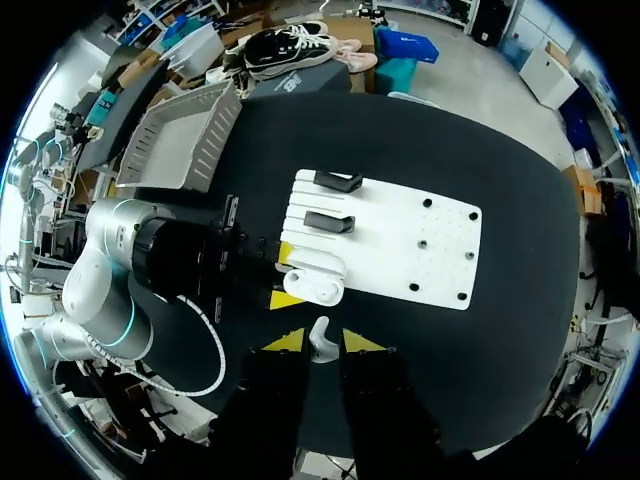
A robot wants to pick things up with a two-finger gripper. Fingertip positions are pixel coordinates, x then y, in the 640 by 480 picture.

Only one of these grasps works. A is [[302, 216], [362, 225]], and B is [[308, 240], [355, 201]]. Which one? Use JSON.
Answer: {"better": "A", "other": "slips"}

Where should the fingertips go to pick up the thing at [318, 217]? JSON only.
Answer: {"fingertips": [[300, 219], [363, 231]]}

